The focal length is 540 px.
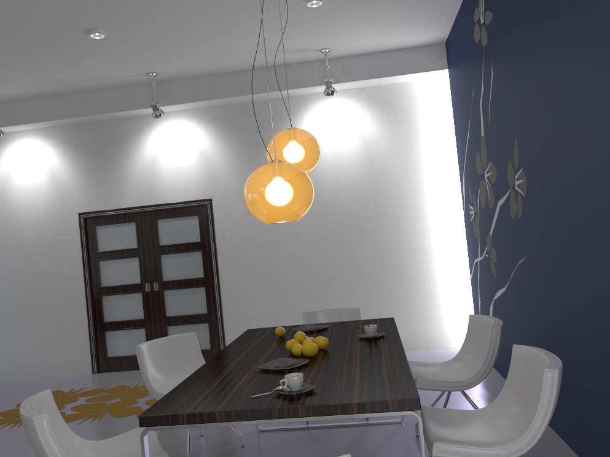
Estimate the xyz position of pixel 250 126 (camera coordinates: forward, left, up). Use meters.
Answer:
(6.73, 0.68, 1.26)

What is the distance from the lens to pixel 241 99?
6594 mm

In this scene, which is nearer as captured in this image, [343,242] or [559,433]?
[559,433]

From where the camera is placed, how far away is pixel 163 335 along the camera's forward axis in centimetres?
684

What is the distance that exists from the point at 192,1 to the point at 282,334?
285 centimetres

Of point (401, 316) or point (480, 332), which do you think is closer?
point (480, 332)

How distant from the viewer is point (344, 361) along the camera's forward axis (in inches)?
110

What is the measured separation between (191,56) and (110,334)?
142 inches

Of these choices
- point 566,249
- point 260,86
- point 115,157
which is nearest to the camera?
point 566,249

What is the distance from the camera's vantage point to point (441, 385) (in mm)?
3298

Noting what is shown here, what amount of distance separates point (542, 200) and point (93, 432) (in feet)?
12.9

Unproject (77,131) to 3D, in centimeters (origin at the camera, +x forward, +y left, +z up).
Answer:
(698, 292, 125)

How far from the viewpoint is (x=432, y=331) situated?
645 centimetres

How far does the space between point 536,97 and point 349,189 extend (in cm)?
341

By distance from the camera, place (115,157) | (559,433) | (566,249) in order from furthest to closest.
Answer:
1. (115,157)
2. (559,433)
3. (566,249)

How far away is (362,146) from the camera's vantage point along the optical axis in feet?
21.6

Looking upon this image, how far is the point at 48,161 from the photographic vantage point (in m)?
7.02

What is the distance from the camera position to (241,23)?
5.06m

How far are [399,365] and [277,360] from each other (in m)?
0.68

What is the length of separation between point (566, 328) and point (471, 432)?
1054 mm

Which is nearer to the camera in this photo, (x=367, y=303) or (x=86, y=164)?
(x=367, y=303)

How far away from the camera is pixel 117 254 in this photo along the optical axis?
6.93 metres

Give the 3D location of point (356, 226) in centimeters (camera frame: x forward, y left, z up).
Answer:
(657, -62, 3)
